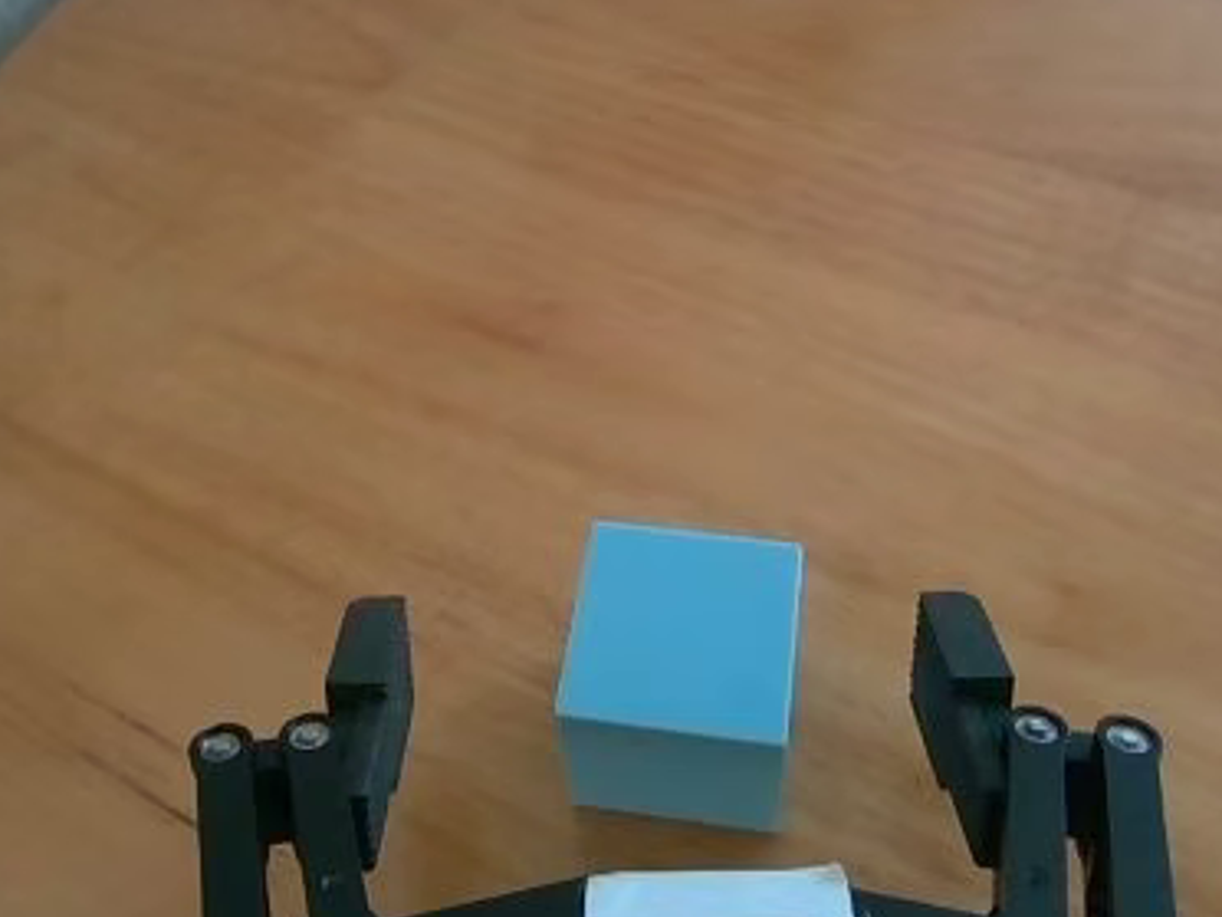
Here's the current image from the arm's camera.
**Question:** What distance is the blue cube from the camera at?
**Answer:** The blue cube sits about 166 millimetres away.

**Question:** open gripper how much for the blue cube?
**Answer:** 29 millimetres, roughly.

